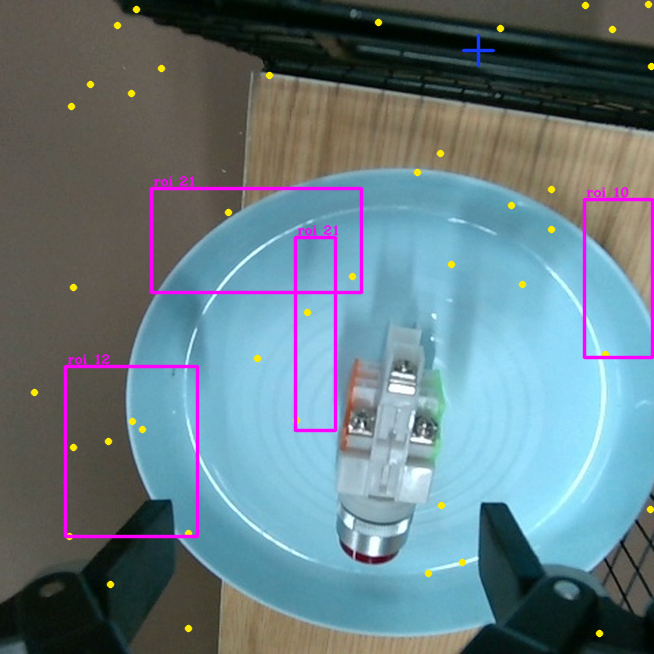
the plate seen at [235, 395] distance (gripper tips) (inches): 2.5
